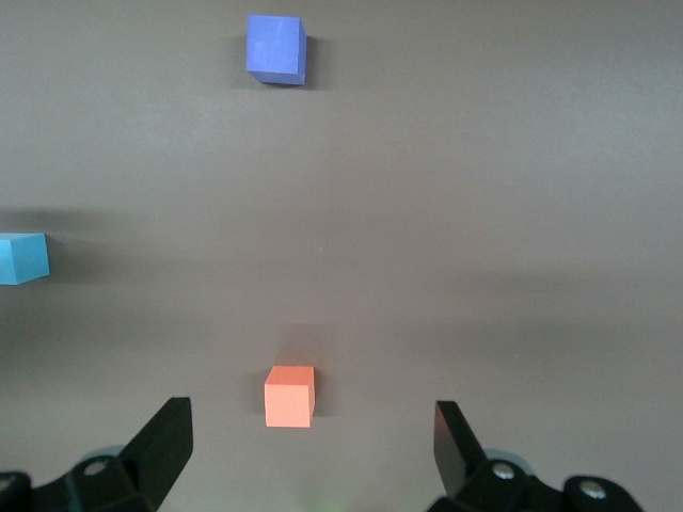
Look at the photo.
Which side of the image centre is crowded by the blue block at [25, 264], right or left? left
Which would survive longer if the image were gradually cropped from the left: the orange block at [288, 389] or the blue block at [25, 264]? the orange block
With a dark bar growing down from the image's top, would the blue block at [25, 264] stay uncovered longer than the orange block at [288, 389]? no
